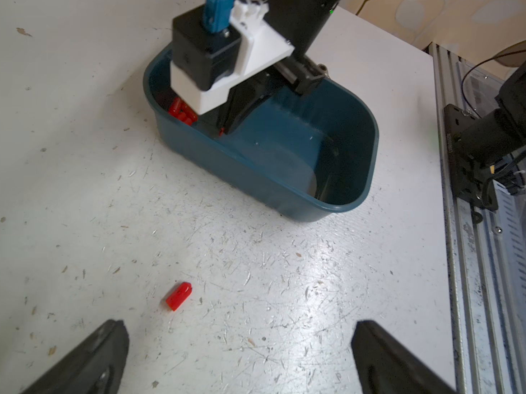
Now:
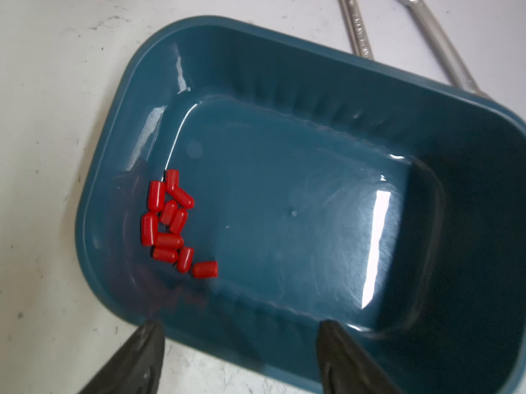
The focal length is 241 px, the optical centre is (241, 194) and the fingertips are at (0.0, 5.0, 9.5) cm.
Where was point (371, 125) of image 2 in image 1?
[301, 109]
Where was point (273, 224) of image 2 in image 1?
[245, 145]
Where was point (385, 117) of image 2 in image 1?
[308, 100]
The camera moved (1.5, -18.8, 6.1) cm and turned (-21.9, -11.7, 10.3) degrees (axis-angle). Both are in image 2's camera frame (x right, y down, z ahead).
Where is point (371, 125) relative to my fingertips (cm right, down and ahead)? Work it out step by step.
Match in image 1: (301, 109)
Lens distortion: small
With the camera's turn undone = (301, 109) rotated by (21.9, 11.7, -10.3) degrees = (350, -52)
Parallax in y = -52 - 125 = -177 px
Pixels from centre = -52 - 194 = -246 px
Depth = (focal length * move down - pixels from centre * move ahead) / parallax = (241 * (-18.8) - (-246) * 6.1) / (-177) = (-4530.8 - (-1500.6)) / (-177) = -3030.2 / (-177) = 17.1 cm
Right of the camera ~ 9.2 cm
Down from the camera ~ -4.6 cm
Offset = (right, down, depth) - fingertips = (9.2, -4.6, 17.1) - (0.0, 5.0, 9.5) = (9.2, -9.6, 7.6) cm
Between the fingers? no
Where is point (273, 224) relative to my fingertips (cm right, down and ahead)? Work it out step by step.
Match in image 1: (245, 145)
Lens distortion: small
With the camera's turn undone = (245, 145) rotated by (21.9, 11.7, -10.3) degrees = (280, 28)
Parallax in y = 28 - 224 = -196 px
Pixels from centre = 28 - 194 = -166 px
Depth = (focal length * move down - pixels from centre * move ahead) / parallax = (241 * (-18.8) - (-166) * 6.1) / (-196) = (-4530.8 - (-1012.6)) / (-196) = -3518.2 / (-196) = 17.9 cm
Right of the camera = (x - centre x) * depth / focal length = (273 - 241) * 17.9 / 241 = 2.4 cm
Down from the camera = (y - centre y) * depth / focal length = (224 - 194) * 17.9 / 241 = 2.2 cm
Offset = (right, down, depth) - fingertips = (2.4, 2.2, 17.9) - (0.0, 5.0, 9.5) = (2.4, -2.8, 8.4) cm
Between the fingers? no
